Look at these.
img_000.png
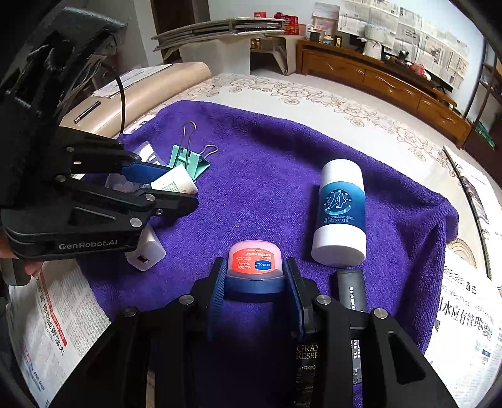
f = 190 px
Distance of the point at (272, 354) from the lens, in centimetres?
9.6 cm
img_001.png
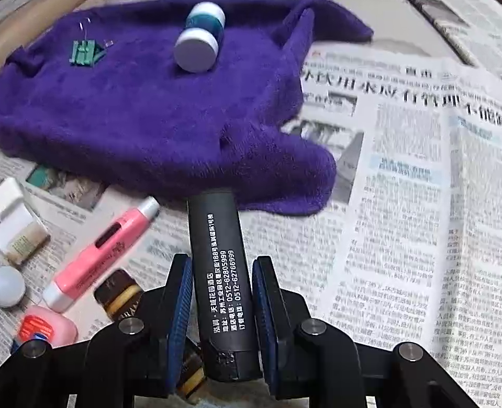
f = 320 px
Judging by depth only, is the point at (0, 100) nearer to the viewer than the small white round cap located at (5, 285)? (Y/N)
N
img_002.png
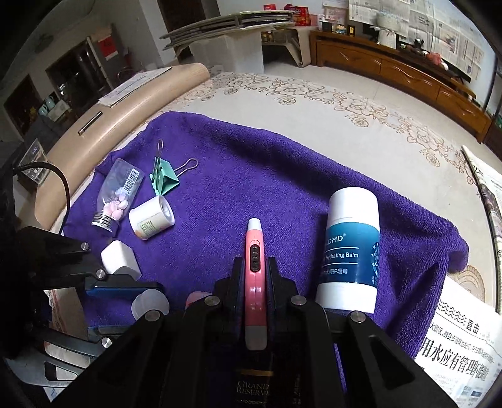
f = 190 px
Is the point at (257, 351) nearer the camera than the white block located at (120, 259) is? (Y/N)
Y
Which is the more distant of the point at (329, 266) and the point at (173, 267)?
the point at (173, 267)
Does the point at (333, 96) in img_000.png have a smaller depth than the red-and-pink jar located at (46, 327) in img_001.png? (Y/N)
N
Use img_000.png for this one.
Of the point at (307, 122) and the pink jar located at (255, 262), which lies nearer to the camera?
the pink jar located at (255, 262)
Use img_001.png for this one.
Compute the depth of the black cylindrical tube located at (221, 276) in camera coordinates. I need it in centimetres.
11.4 cm
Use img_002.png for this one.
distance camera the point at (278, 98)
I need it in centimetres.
25.9 cm
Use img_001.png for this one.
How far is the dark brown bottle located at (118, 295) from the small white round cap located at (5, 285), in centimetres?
7.5 cm
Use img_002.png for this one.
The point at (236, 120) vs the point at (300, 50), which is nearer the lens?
the point at (236, 120)
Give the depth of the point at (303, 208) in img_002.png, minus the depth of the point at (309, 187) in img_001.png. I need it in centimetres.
-2.4 cm
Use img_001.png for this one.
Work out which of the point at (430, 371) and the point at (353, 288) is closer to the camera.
the point at (430, 371)
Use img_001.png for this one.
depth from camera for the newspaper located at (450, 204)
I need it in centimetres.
16.7 cm
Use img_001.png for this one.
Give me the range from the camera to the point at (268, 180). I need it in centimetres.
16.4 cm
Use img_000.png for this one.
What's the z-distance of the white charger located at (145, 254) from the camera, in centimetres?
11.9 cm
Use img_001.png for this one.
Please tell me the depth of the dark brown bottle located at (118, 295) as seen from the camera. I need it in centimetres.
15.0 cm
